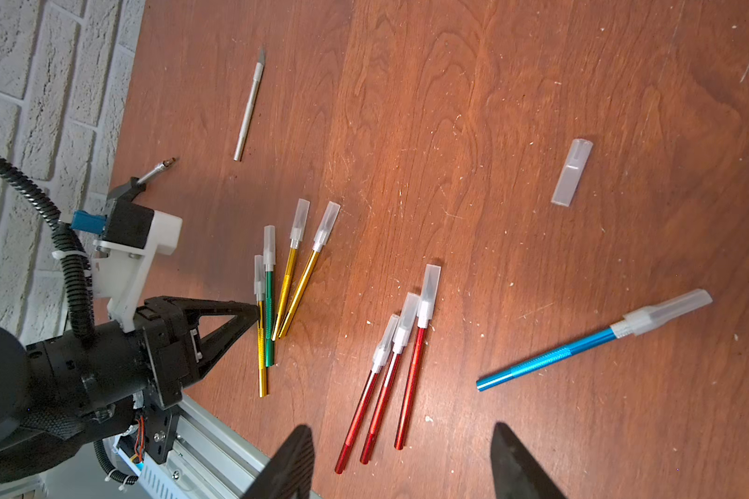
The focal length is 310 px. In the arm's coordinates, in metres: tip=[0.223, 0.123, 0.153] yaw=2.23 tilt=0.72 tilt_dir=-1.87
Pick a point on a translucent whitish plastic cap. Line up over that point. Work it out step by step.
Translucent whitish plastic cap: at (432, 272)
Spot straight below the gripper: (498, 362)
Gap right in the picture ≈ -0.049 m
Gap up in the picture ≈ 0.062 m
Picture right, in the arm's axes = (cos(yaw), sin(yaw)) = (cos(2.23), sin(2.23)) = (-0.612, 0.790)
Picture up, in the arm's axes = (-sin(yaw), cos(yaw)) = (-0.790, -0.612)
Move = gap right · picture right + gap up · picture up = -0.049 · (-0.612, 0.790) + 0.062 · (-0.790, -0.612) = (-0.019, -0.077) m
Goal = tip + move = (0.223, 0.123) + (-0.019, -0.077) = (0.204, 0.046) m
Distance to move = √((-0.019)² + (-0.077)²) = 0.079 m
Lined up to begin with (within 0.02 m)? 0.079 ≥ 0.02, so no
